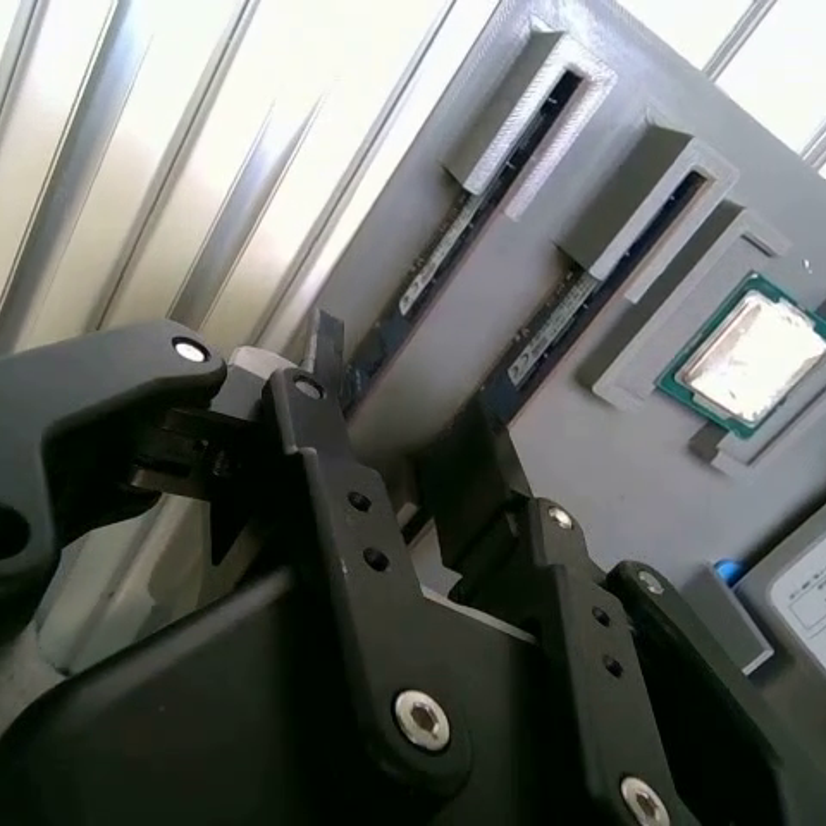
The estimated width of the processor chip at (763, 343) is 1.4 inches.
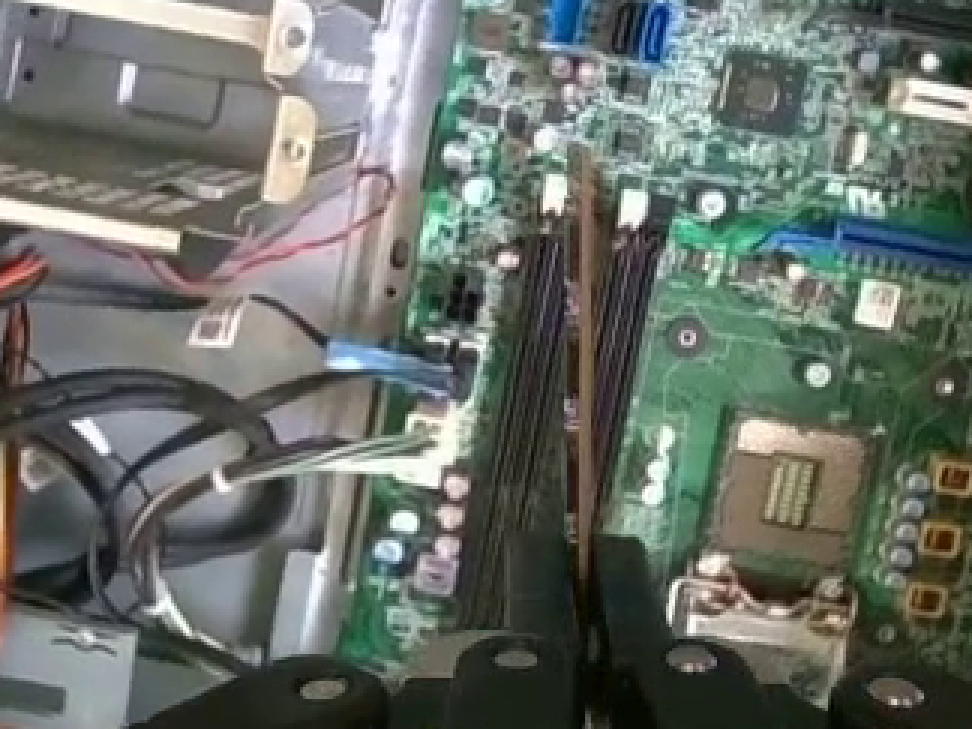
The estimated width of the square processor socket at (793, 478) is 1.6 inches.
